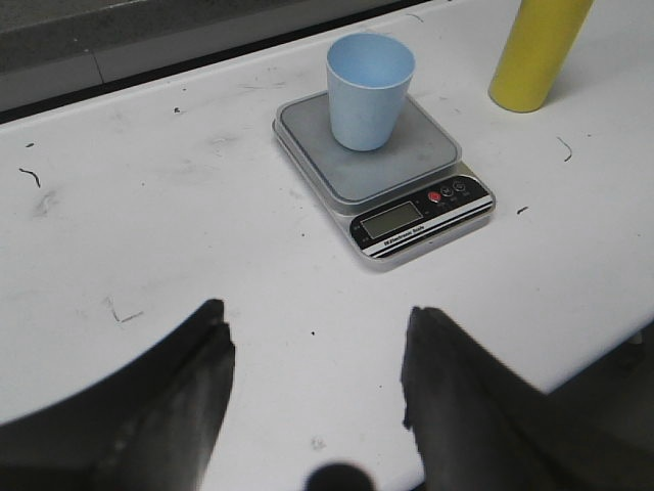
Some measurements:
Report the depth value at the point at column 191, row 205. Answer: 47.0 centimetres
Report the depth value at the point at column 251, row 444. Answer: 34.4 centimetres
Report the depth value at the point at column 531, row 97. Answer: 55.8 centimetres
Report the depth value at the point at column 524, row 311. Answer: 41.7 centimetres
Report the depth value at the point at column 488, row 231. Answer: 46.7 centimetres
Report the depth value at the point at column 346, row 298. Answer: 41.6 centimetres
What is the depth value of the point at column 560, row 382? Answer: 38.4 centimetres
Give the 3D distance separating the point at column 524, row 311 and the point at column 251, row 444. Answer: 24.0 centimetres
